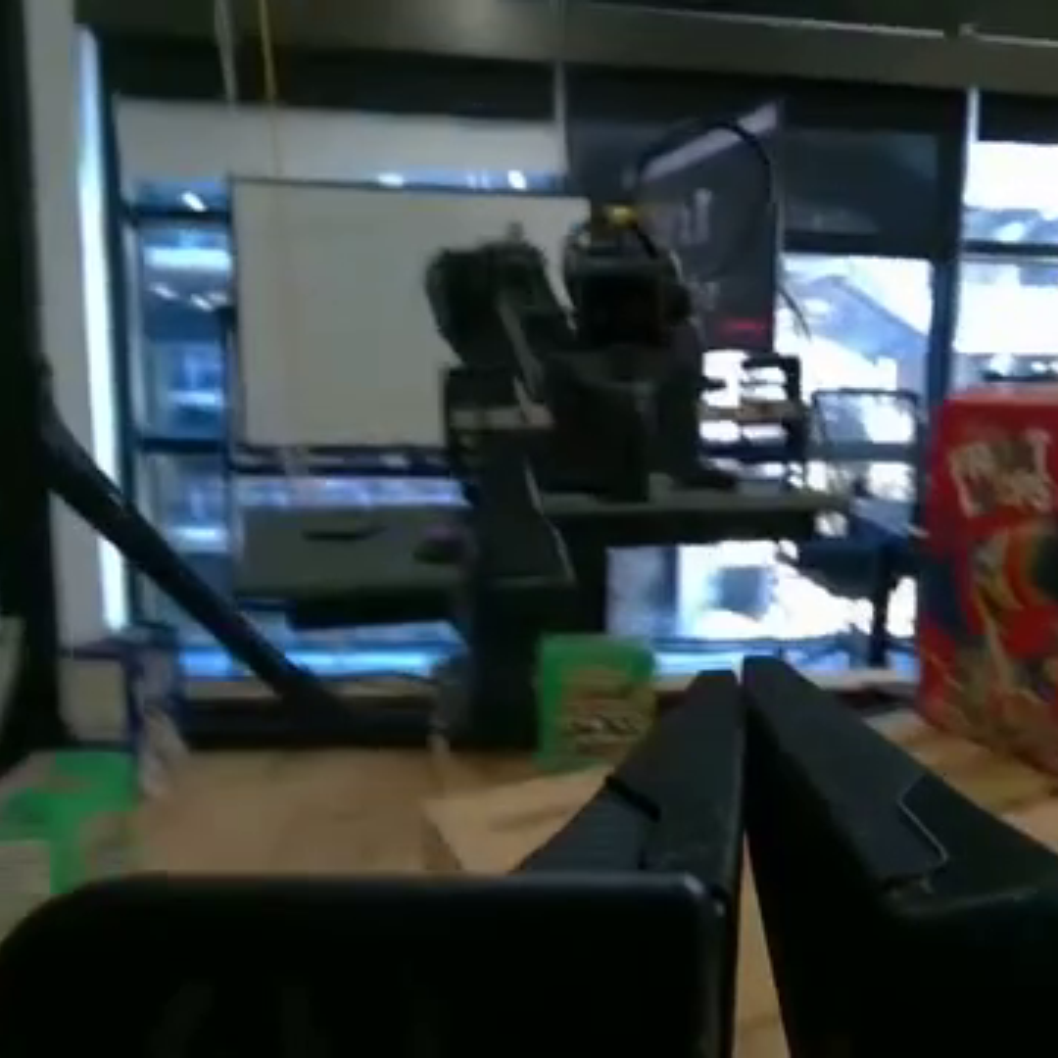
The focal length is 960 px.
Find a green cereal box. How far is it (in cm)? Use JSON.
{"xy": [595, 665], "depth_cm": 63.8}
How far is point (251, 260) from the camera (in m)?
2.837
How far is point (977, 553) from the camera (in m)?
0.352
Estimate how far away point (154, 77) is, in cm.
320.9
